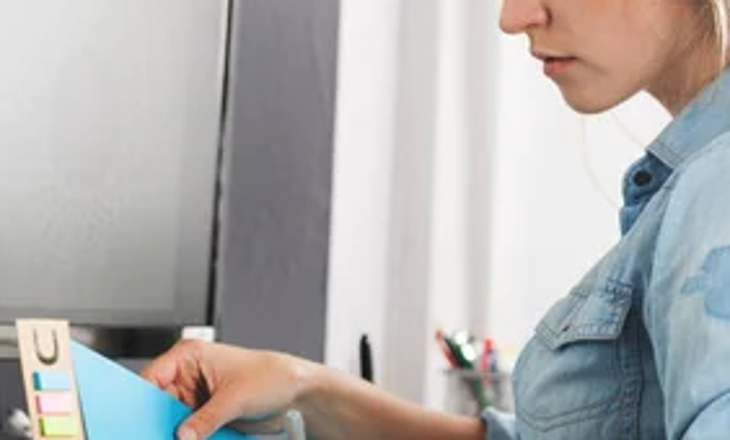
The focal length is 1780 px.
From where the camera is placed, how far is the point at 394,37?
7.20ft

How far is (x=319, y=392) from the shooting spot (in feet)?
4.60

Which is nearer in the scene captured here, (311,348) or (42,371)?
(42,371)

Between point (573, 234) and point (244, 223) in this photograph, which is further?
point (573, 234)

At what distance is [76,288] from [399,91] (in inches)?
30.3

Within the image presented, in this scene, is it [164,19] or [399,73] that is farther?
[399,73]

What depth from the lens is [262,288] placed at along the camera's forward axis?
195cm

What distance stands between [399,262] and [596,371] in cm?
111

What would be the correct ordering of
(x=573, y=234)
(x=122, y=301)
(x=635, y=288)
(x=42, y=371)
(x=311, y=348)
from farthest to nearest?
(x=573, y=234) → (x=311, y=348) → (x=122, y=301) → (x=42, y=371) → (x=635, y=288)

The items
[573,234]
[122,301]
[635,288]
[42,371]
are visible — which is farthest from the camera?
[573,234]

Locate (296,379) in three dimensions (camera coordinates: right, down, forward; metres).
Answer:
(-0.05, 0.12, 1.38)

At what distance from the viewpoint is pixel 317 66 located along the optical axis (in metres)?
1.95

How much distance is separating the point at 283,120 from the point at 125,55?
0.39 meters

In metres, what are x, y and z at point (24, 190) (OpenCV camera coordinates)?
(-0.28, -0.02, 1.47)

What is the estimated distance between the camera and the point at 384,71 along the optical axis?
2.15 meters

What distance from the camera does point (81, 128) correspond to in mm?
1540

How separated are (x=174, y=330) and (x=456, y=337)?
527 millimetres

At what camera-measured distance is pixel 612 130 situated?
93.3 inches

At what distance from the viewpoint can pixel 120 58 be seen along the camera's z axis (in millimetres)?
1581

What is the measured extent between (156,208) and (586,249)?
2.92 ft

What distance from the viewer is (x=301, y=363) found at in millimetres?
1395

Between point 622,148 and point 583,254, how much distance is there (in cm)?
15

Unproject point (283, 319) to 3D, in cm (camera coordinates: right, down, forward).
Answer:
(-9, 11, 193)
